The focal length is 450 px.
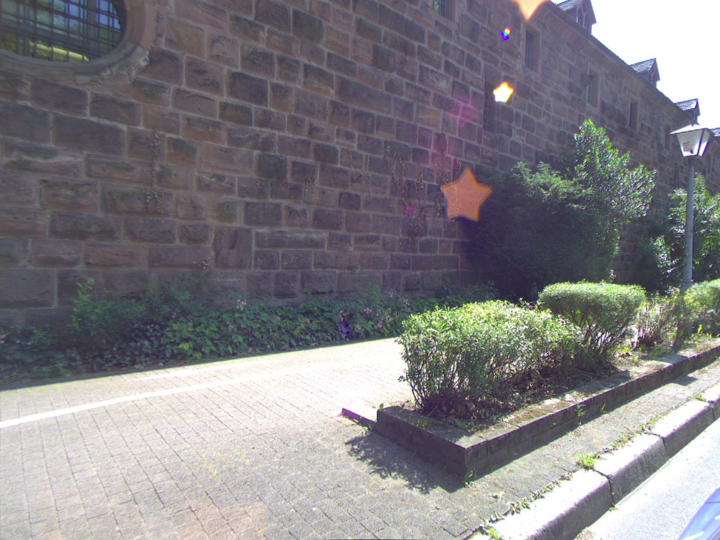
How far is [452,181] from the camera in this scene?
35.5ft

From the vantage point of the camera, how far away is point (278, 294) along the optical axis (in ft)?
26.2

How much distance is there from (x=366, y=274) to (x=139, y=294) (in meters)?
4.21

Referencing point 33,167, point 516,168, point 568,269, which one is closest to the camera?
point 33,167

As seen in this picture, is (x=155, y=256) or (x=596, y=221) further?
(x=596, y=221)

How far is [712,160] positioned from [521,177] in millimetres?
24064

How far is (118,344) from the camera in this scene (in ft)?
17.6

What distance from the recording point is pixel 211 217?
718 centimetres

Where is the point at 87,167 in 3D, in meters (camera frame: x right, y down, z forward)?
(-3.64, -1.32, 6.09)

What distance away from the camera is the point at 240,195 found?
7462 mm

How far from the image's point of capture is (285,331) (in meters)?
6.56

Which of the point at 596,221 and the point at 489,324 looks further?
the point at 596,221

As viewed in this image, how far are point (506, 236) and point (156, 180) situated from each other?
7.97m

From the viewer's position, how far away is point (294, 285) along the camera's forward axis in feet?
26.7

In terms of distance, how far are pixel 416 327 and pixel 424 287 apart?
8.06 feet

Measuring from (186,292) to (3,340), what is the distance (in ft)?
6.95

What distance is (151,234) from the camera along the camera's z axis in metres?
6.63

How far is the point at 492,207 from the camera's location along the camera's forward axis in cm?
1082

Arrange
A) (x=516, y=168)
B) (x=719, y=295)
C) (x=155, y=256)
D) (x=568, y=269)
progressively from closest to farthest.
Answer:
(x=155, y=256), (x=719, y=295), (x=516, y=168), (x=568, y=269)

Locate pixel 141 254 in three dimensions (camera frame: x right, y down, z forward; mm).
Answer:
(-3163, -214, 6580)

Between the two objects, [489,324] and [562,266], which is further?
[562,266]

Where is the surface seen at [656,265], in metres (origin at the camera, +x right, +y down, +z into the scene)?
(11.04, -0.18, 16.27)

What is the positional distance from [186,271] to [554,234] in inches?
344
